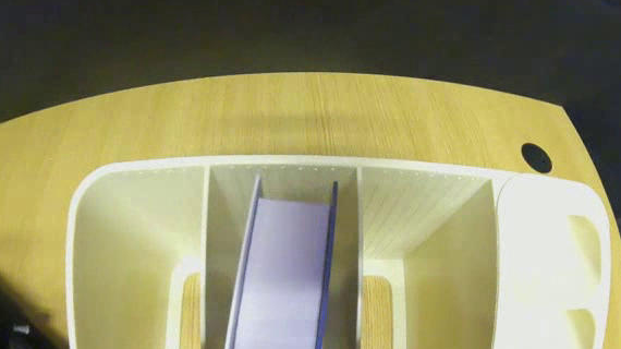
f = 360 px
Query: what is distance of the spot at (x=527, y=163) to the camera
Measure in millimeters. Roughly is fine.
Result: 429 mm
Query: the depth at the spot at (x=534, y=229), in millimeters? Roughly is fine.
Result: 183 mm
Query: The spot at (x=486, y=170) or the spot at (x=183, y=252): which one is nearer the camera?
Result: The spot at (x=486, y=170)
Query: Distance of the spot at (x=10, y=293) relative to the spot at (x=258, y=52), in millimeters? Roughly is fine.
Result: 468 mm
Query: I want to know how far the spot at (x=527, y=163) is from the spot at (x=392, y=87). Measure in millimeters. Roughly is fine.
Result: 221 mm
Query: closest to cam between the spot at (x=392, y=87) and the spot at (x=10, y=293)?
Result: The spot at (x=10, y=293)
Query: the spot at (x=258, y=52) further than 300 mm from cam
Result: Yes
